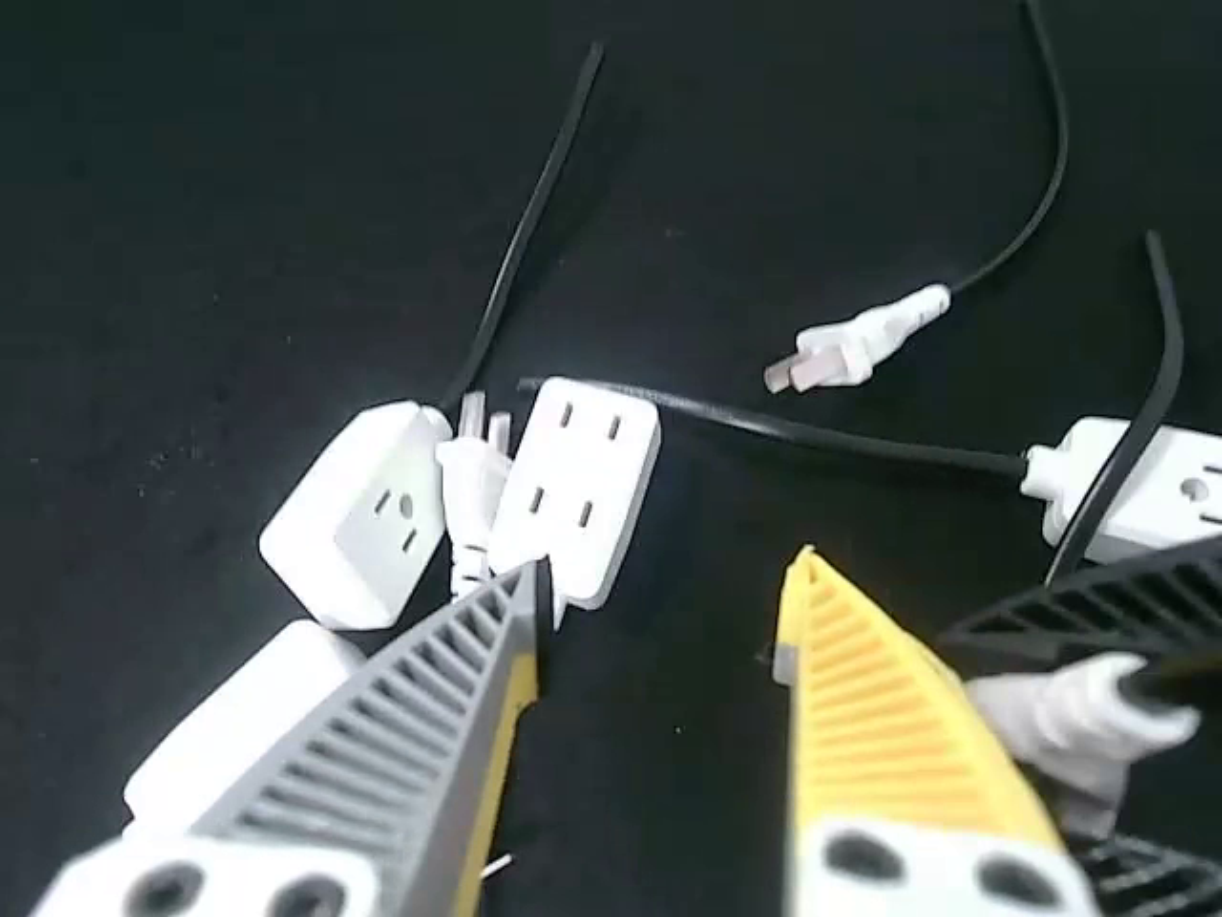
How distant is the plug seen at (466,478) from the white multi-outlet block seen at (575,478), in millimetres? 26 mm
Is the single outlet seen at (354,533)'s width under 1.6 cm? no
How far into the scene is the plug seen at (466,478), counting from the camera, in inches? 8.0 in
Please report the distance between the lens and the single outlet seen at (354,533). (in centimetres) 18.3 cm
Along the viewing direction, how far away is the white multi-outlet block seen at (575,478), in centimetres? 20.0 cm
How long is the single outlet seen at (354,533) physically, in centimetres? 5.6 cm
